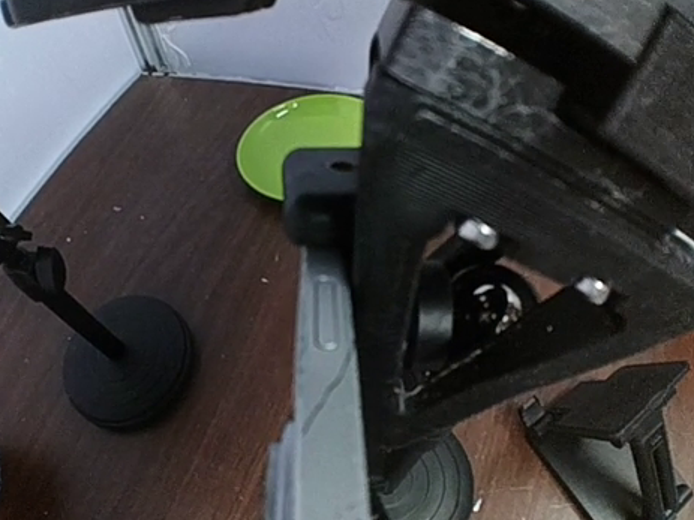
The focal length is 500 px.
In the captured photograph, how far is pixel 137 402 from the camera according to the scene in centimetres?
32.9

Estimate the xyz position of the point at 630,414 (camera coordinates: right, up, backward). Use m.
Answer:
(0.145, -0.079, -0.223)

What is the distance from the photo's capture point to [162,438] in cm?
32.9

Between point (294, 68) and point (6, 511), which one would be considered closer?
point (6, 511)

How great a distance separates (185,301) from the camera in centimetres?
39.6

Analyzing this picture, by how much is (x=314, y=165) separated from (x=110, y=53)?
2.072 feet

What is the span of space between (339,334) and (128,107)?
0.608 m

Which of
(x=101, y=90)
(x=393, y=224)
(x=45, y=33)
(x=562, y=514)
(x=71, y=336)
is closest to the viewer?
(x=393, y=224)

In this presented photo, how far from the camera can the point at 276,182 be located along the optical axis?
45.1cm

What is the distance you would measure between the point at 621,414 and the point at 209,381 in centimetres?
27.5

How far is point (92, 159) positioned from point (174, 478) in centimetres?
38.0

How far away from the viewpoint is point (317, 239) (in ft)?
0.283

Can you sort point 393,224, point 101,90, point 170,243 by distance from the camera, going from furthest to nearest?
point 101,90 > point 170,243 > point 393,224

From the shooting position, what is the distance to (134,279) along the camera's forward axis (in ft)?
1.359

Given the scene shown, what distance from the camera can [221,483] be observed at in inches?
12.17

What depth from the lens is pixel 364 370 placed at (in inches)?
3.56

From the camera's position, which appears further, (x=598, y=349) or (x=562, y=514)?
(x=562, y=514)

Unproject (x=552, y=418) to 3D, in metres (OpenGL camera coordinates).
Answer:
(0.132, -0.101, -0.295)

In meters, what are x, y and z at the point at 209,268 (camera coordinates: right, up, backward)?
(-0.116, -0.008, -0.413)

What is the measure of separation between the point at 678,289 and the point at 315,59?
23.32 inches

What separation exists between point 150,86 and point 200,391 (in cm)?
43.2

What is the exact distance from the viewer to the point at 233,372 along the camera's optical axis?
0.357 m

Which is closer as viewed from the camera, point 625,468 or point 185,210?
point 625,468
